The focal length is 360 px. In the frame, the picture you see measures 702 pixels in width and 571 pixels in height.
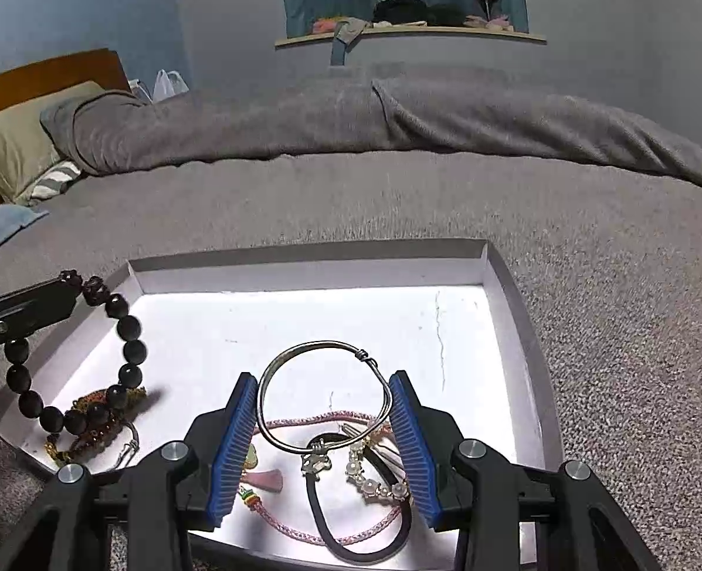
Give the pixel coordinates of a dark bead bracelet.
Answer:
(130, 344)

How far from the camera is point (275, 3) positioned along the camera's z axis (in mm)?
1694

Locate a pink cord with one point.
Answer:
[284,530]

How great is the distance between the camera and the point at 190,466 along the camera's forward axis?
0.231ft

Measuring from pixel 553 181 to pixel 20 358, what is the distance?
558 mm

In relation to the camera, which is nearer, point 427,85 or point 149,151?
point 427,85

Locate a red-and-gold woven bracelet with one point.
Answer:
(90,439)

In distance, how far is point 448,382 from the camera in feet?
0.58

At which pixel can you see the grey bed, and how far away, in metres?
[617,320], 0.196 metres

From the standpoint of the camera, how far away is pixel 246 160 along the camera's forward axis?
665 millimetres

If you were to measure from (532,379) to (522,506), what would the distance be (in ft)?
0.29

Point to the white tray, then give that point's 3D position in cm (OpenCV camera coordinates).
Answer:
(507, 286), at (8.9, 0.0, 19.2)

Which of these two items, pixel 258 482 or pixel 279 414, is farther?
pixel 279 414

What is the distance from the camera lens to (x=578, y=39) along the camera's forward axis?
1453 mm

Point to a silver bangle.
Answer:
(324, 397)

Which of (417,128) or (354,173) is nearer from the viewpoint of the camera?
(354,173)

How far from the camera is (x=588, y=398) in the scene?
15.4 centimetres

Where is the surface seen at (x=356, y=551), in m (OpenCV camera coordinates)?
(0.004, 0.101, 0.110)

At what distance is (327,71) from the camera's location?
1064 mm

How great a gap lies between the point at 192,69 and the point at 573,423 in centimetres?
267.9

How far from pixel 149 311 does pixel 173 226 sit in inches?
7.98

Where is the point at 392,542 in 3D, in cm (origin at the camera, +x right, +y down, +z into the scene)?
(1.8, 9.7, 11.1)

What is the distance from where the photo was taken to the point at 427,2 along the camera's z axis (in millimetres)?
1973
